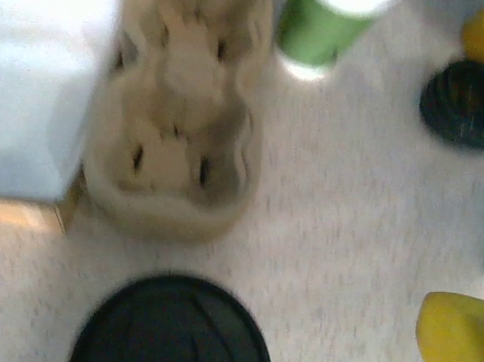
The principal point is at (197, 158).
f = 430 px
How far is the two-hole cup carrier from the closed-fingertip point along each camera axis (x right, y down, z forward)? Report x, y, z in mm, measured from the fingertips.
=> [-16, -60, 205]
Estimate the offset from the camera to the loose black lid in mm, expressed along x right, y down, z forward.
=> [259, -50, 393]
